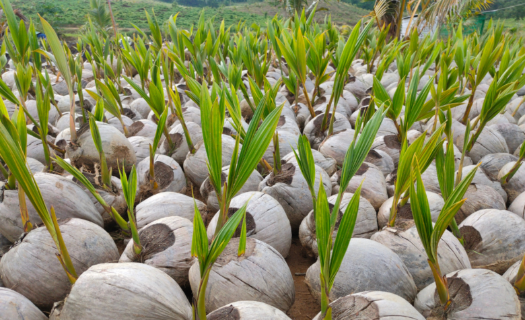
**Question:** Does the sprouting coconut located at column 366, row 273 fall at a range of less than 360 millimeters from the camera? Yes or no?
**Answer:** no

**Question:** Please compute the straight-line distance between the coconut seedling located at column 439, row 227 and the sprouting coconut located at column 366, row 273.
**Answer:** approximately 232 millimeters

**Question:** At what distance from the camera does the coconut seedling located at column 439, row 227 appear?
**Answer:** approximately 702 millimeters

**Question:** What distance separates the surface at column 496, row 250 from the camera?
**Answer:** approximately 1019 millimeters

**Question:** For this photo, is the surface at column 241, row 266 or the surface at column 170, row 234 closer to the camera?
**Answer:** the surface at column 241, row 266

